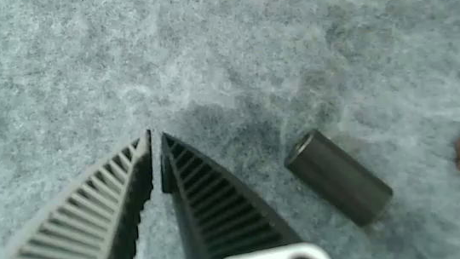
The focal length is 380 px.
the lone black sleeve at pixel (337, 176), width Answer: approximately 1.6 centimetres
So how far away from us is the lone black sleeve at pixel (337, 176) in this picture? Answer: approximately 12.5 centimetres
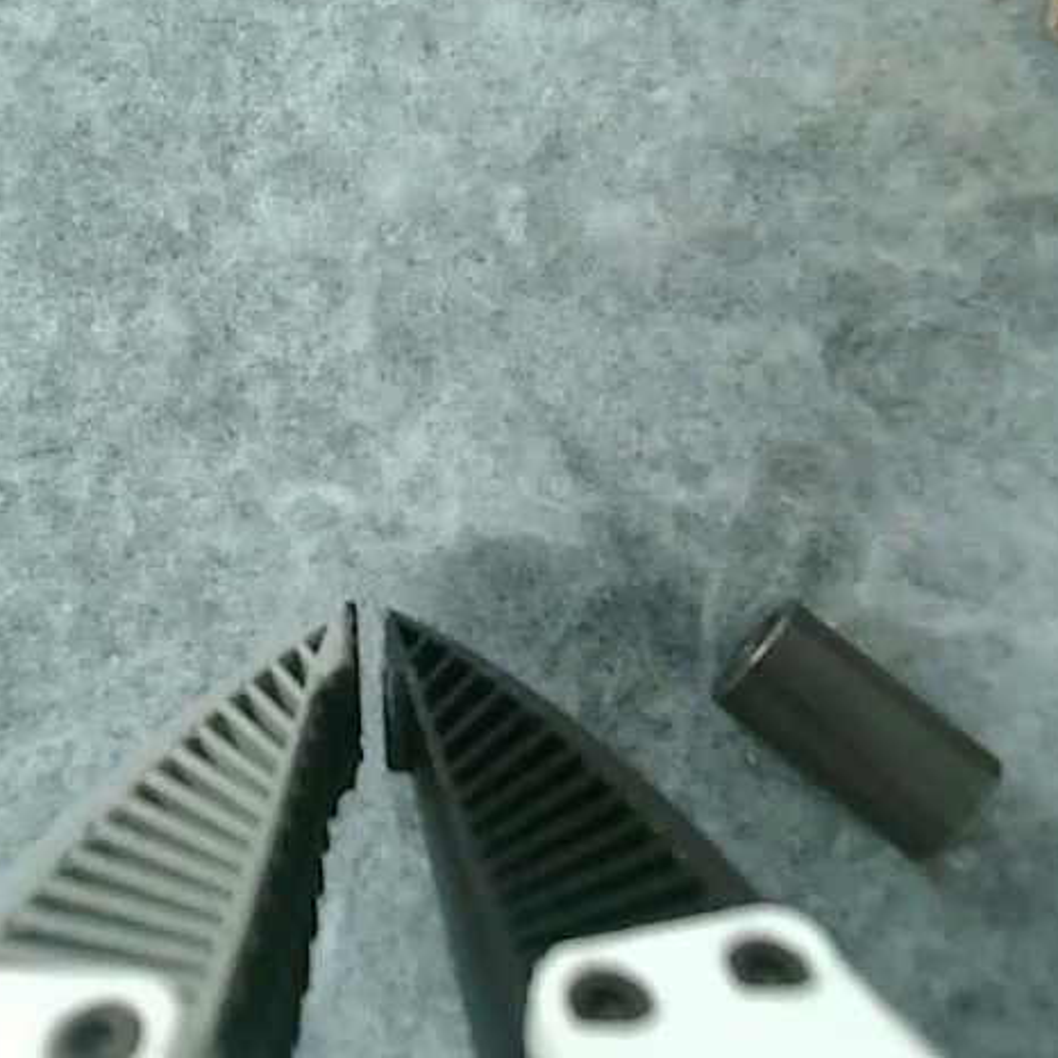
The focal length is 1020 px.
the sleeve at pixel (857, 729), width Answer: approximately 1.6 centimetres
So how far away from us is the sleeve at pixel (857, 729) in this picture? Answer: approximately 12.6 centimetres
